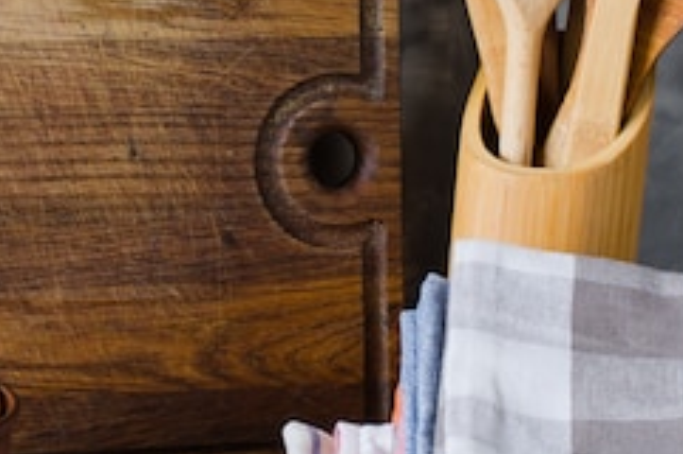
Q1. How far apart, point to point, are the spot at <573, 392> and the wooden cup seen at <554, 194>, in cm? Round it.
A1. approximately 16 centimeters

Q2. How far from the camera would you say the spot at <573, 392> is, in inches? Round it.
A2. approximately 41 inches

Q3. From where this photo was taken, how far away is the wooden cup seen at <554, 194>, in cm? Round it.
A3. approximately 119 centimeters

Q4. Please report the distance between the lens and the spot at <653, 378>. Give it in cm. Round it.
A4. approximately 107 centimeters

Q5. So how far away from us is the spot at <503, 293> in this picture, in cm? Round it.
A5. approximately 110 centimeters

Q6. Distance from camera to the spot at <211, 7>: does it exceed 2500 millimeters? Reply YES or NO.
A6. NO

